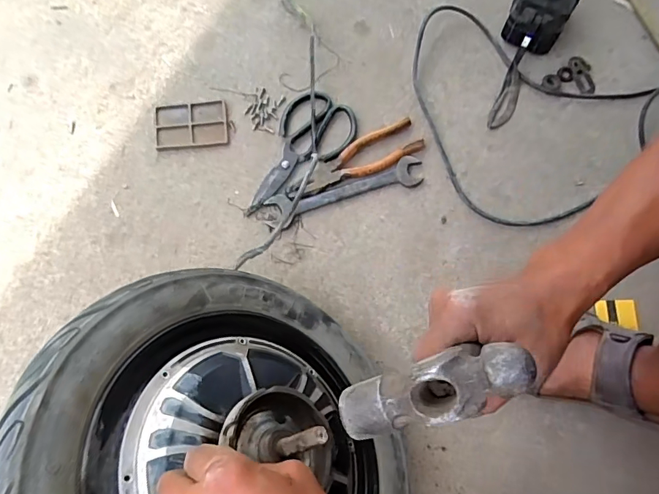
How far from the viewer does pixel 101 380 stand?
0.327 meters

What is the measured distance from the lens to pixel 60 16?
670mm

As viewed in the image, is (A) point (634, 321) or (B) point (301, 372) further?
(A) point (634, 321)

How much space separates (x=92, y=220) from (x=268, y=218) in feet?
0.739

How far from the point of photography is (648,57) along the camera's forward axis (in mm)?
651

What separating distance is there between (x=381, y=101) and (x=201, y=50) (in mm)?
263

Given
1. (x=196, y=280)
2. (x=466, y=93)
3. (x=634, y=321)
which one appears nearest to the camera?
(x=196, y=280)

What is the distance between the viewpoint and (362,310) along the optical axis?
0.569 metres

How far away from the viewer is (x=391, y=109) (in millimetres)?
651

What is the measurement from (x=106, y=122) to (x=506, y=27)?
55.6cm

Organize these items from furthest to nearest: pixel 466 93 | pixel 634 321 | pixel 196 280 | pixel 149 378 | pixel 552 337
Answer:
pixel 466 93 > pixel 634 321 > pixel 196 280 > pixel 149 378 > pixel 552 337

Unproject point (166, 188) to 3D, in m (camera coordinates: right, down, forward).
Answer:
(-0.214, -0.075, 0.611)

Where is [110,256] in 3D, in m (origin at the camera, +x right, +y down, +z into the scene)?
(-0.277, 0.014, 0.582)

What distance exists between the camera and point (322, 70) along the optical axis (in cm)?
66.6

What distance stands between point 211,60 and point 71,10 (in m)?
0.209

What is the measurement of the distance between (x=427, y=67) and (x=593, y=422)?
506 millimetres

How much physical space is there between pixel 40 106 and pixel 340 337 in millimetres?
510

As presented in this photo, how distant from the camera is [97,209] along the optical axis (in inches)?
23.60

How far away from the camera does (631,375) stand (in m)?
0.456

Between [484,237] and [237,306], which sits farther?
[484,237]

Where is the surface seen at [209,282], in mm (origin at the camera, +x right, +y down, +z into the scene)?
(-112, 34, 425)

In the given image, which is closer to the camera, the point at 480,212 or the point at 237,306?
the point at 237,306

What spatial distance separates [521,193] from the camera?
613mm
